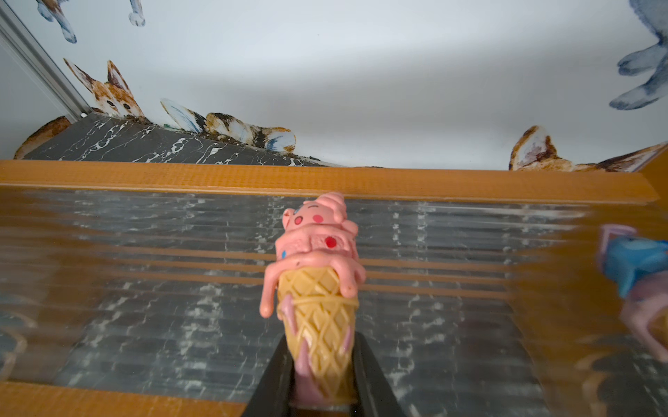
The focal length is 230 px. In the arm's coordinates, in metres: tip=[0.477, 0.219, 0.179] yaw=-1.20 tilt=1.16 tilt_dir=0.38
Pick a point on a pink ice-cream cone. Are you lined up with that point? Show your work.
Pink ice-cream cone: pixel (318, 288)
Where the gripper would land if lowered straight down: (325, 344)
Offset right in the picture ≈ -0.001 m
Offset up in the picture ≈ 0.009 m
Picture right, in the arm's axes = (cos(yaw), sin(yaw)) = (cos(-1.20), sin(-1.20)) = (0.362, -0.932)
Picture up, in the arm's axes = (-sin(yaw), cos(yaw)) = (0.932, 0.362)
Move = offset right × picture right + offset up × picture up = -0.001 × (0.362, -0.932) + 0.009 × (0.932, 0.362) = (0.008, 0.004) m
New position = tip + move = (0.477, 0.219) + (0.008, 0.004) = (0.485, 0.223) m
Length of the move = √(0.008² + 0.004²) = 0.009 m
Lined up (within 0.02 m)? 0.009 < 0.02, so yes
